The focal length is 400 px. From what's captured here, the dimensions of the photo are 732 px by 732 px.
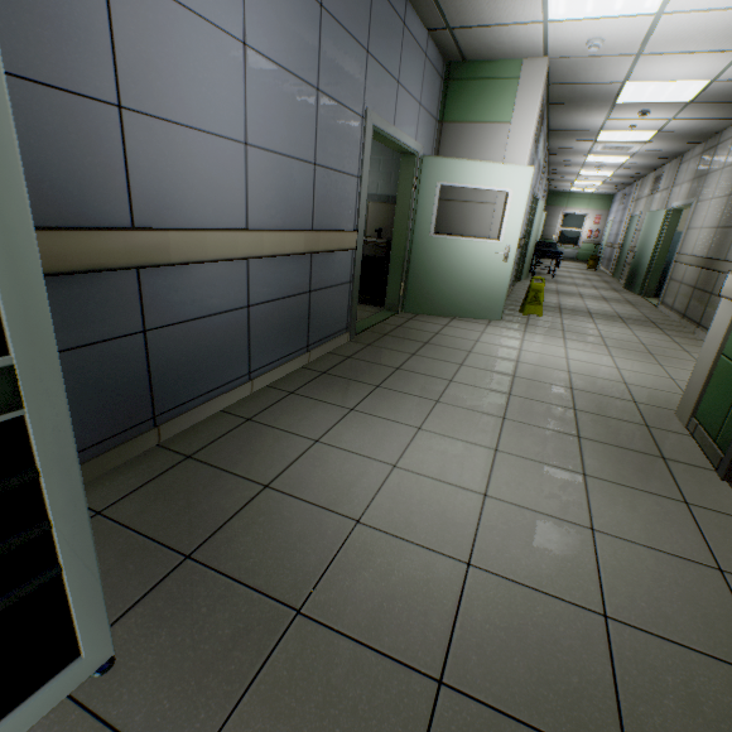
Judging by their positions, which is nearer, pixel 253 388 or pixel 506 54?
pixel 253 388

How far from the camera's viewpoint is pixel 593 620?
1454 mm

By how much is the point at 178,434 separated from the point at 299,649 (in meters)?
1.49

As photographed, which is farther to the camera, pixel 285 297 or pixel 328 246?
pixel 328 246

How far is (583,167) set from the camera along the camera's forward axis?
1268 cm

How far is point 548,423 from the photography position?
116 inches

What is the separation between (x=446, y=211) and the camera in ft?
19.7

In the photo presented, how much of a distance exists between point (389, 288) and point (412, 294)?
0.34m

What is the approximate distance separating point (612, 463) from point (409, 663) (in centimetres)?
189

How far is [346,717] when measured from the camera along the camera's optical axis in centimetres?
110

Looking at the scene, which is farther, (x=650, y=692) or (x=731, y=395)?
(x=731, y=395)

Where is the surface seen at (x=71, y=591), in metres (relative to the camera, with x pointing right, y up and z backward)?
(-0.75, -0.57, -1.02)

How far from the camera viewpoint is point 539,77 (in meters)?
5.11

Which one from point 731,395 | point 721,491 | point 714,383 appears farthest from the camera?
point 714,383

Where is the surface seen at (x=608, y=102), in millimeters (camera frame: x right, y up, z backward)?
(3844, 4161, -6464)

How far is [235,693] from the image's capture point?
1.13 metres

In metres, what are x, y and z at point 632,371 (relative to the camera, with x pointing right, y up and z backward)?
(2.84, -0.06, -4.30)

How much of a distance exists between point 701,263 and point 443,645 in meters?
8.12

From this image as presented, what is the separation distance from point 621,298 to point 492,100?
21.0 ft

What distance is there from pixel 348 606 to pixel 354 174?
3.50 meters

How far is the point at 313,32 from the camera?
2773 mm

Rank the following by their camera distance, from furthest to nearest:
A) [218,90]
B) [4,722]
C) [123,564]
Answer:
[218,90] → [123,564] → [4,722]

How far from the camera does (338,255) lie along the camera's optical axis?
3.81 m
